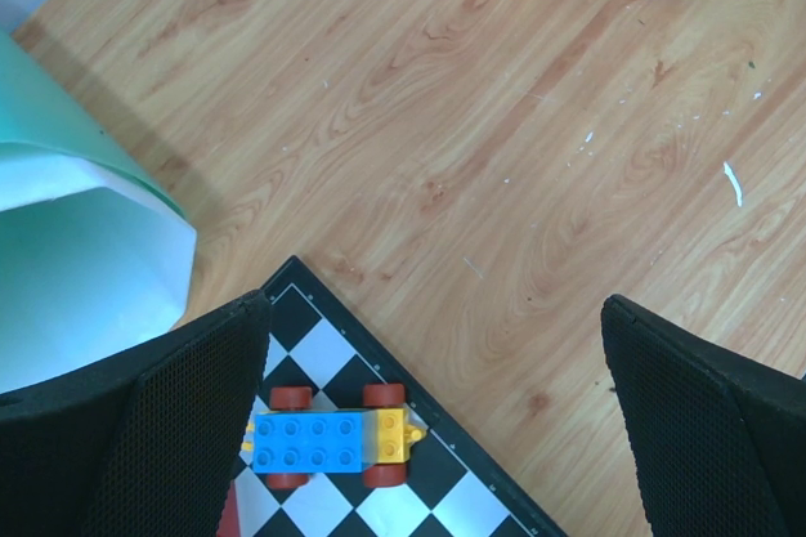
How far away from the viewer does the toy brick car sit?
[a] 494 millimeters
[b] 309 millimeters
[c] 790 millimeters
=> b
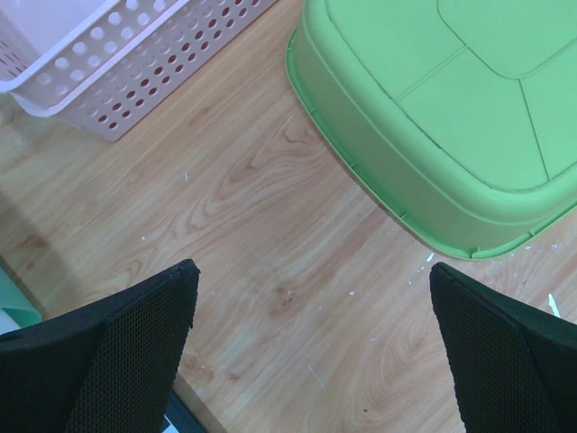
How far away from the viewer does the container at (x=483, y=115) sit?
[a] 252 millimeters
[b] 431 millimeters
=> a
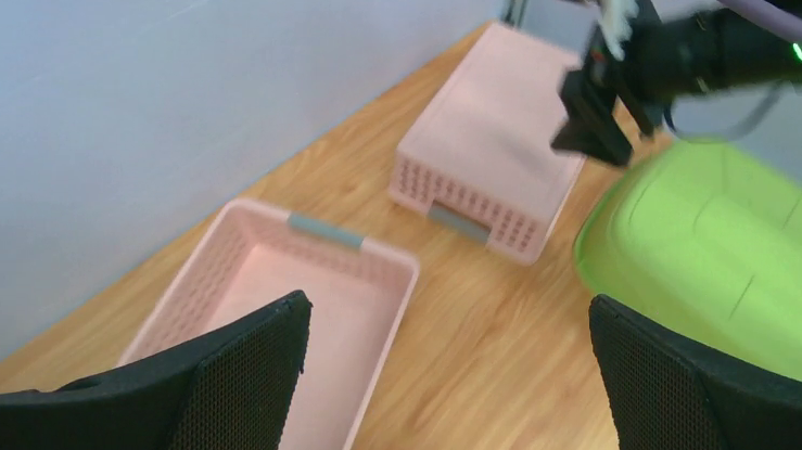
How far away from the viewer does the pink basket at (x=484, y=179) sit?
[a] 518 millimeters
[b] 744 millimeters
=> a
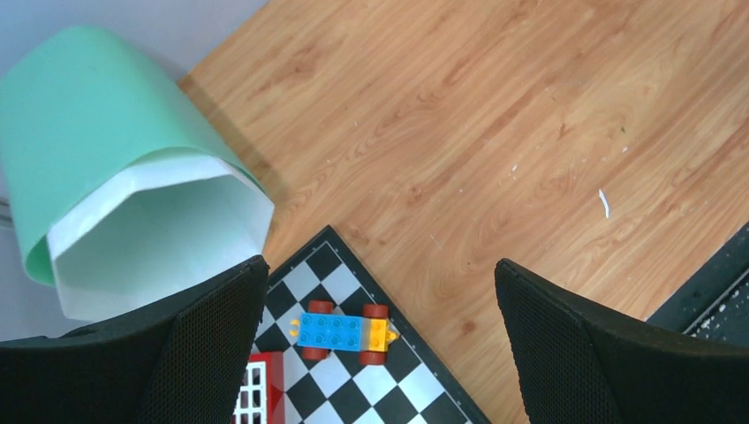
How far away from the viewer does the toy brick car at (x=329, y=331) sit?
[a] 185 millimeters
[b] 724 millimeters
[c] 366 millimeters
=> c
